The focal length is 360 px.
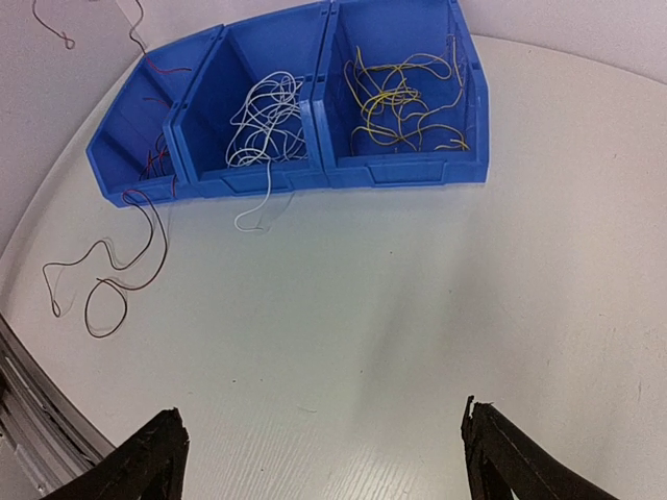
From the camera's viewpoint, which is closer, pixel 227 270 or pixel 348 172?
pixel 348 172

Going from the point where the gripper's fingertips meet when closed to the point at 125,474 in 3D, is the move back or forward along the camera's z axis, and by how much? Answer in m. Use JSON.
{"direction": "back", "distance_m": 0.034}

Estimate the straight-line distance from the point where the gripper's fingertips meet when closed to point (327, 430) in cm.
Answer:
21.3

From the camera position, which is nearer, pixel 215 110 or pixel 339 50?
pixel 339 50

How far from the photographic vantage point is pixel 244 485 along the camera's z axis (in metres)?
0.273

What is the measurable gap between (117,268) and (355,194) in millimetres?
324

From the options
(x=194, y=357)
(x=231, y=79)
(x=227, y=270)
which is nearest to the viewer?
(x=194, y=357)

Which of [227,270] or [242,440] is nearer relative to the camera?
[242,440]

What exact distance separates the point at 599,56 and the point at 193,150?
1.918 feet

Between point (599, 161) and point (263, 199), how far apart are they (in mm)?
395

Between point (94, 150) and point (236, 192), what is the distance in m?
0.207

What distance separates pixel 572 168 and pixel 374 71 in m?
0.286

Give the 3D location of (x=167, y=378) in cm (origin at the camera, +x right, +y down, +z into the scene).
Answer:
(-16.8, 13.5, 33.6)

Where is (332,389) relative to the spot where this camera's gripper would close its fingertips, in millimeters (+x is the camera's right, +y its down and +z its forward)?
(6, 68, 202)

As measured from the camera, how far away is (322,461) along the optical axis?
0.269 meters

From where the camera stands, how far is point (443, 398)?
0.882 ft

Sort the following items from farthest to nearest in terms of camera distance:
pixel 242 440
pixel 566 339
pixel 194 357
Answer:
pixel 194 357
pixel 242 440
pixel 566 339

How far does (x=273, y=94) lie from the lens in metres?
0.455

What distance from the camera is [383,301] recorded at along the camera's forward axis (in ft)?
1.044

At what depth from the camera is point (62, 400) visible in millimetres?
358

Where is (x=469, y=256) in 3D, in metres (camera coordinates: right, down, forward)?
(0.133, 0.006, 0.314)

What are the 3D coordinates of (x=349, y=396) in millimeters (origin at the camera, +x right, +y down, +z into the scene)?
(20, 124, 289)

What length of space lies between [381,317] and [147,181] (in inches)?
12.23

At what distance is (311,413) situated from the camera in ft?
0.952

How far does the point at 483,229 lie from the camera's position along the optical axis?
0.322 metres

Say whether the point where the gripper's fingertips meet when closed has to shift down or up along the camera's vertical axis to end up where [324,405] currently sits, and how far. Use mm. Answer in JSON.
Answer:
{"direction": "down", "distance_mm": 82}

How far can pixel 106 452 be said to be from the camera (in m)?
0.314
